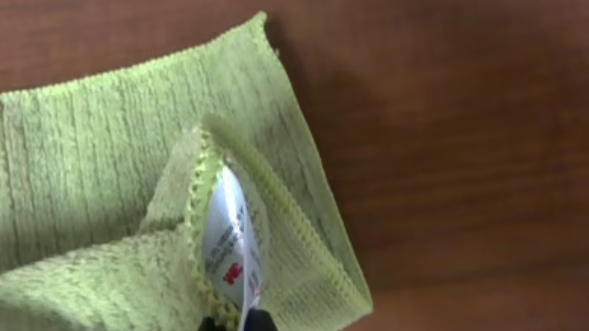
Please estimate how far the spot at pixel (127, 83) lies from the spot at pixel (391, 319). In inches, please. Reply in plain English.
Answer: roughly 5.5 in
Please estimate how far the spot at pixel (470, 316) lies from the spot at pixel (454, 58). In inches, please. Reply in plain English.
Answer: roughly 4.0 in
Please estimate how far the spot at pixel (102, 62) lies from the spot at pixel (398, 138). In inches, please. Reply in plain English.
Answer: roughly 5.1 in
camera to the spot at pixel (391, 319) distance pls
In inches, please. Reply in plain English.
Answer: Estimated at 7.1 in.
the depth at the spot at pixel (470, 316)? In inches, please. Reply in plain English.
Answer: The camera is 7.1 in from the spot at pixel (470, 316).
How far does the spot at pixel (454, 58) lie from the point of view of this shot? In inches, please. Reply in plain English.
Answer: Close to 8.3 in.
